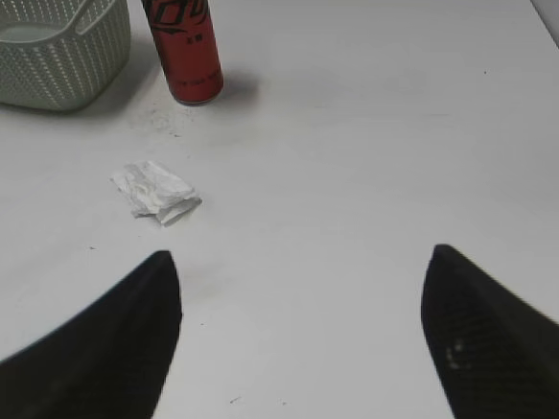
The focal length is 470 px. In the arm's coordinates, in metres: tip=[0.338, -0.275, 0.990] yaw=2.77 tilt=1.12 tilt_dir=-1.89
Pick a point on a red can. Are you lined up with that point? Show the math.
Red can: at (180, 35)
Where the gripper would land if lowered straight down: below the picture
Error right in the picture ≈ -0.109 m
Error up in the picture ≈ 0.299 m
Picture right, in the arm's axes = (cos(yaw), sin(yaw)) = (cos(2.77), sin(2.77)) = (-0.932, 0.363)
Picture up, in the arm's axes = (-sin(yaw), cos(yaw)) = (-0.363, -0.932)
Move = error right × picture right + error up × picture up = -0.109 × (-0.932, 0.363) + 0.299 × (-0.363, -0.932) = (-0.007, -0.318) m
New position = tip + move = (0.338, -0.275) + (-0.007, -0.318) = (0.331, -0.593) m
Distance to move = √((-0.007)² + (-0.318)²) = 0.318 m
Lined up (within 0.02 m)? 0.318 ≥ 0.02, so no
